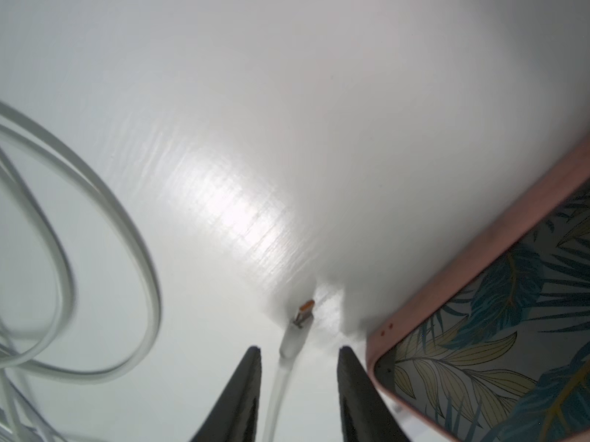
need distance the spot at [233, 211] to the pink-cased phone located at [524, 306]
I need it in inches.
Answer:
3.9in
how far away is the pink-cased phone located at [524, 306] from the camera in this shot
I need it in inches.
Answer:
3.0in
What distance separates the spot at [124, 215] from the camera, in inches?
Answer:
4.1in
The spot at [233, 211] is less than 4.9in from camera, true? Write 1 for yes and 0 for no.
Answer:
1
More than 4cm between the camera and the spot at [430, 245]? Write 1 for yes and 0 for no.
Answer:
1
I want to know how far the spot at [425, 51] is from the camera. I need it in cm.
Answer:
6.6cm
